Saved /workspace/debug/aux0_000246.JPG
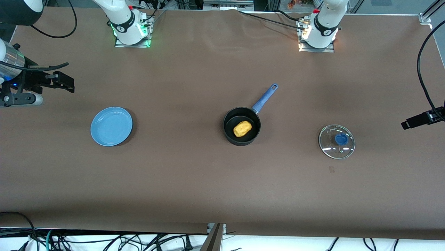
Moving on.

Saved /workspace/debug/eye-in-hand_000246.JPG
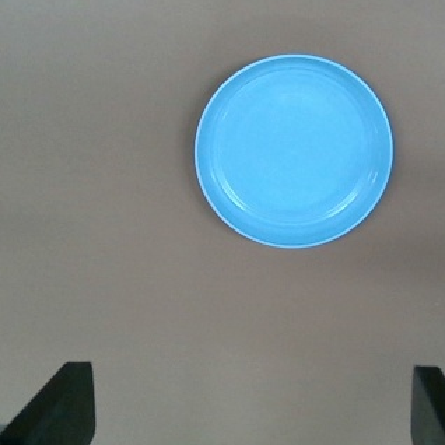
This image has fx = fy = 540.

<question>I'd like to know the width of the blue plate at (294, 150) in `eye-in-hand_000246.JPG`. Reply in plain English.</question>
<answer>For the blue plate at (294, 150) in `eye-in-hand_000246.JPG`, the width is 7.9 inches.</answer>
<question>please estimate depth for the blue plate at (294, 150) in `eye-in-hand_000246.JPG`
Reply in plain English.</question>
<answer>Seen from the camera, the blue plate at (294, 150) in `eye-in-hand_000246.JPG` lies at a depth of 21.9 inches.</answer>
